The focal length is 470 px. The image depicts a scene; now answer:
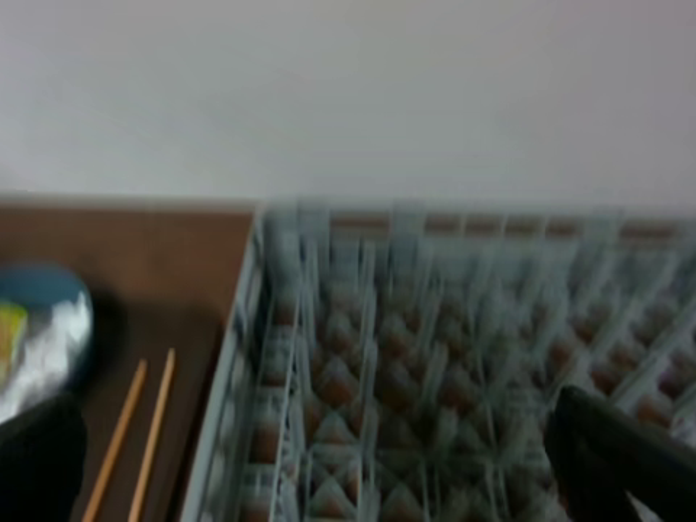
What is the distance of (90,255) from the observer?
0.538 m

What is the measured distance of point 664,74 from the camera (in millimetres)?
477

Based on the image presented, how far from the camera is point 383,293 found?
0.498 m

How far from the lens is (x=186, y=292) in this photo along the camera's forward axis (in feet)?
1.662

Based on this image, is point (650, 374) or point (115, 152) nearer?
point (650, 374)

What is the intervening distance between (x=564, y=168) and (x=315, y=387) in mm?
370

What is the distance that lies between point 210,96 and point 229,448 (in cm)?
36.0

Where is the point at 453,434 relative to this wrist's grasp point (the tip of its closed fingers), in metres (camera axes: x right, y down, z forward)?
(0.094, 0.109, 0.302)

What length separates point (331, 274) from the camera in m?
0.509

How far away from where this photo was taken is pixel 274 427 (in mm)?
401

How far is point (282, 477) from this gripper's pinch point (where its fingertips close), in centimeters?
31.0

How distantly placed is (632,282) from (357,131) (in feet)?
1.069

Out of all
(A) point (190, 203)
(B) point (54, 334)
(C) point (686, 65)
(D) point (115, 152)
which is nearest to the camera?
(B) point (54, 334)

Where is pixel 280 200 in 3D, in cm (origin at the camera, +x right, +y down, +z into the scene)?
(-8.7, -7.7, 59.6)

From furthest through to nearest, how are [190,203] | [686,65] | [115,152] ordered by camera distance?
[190,203], [115,152], [686,65]

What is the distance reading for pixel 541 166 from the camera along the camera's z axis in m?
0.546

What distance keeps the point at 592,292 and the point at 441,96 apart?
252 millimetres

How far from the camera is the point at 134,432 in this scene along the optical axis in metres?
0.395

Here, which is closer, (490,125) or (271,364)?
(271,364)

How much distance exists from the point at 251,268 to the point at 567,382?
29.8 centimetres

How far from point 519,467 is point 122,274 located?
44.2 centimetres

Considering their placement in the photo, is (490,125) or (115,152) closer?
(490,125)

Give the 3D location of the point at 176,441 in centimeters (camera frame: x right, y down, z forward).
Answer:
(-14.7, 15.4, 39.1)

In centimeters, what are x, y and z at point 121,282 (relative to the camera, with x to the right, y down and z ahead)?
(-25.7, 2.4, 51.2)

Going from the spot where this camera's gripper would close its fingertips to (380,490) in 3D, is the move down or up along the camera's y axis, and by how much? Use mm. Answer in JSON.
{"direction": "down", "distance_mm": 144}

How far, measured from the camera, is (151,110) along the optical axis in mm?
511

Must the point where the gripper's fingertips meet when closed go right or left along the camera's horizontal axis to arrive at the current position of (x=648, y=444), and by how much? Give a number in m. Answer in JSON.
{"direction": "right", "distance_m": 0.053}
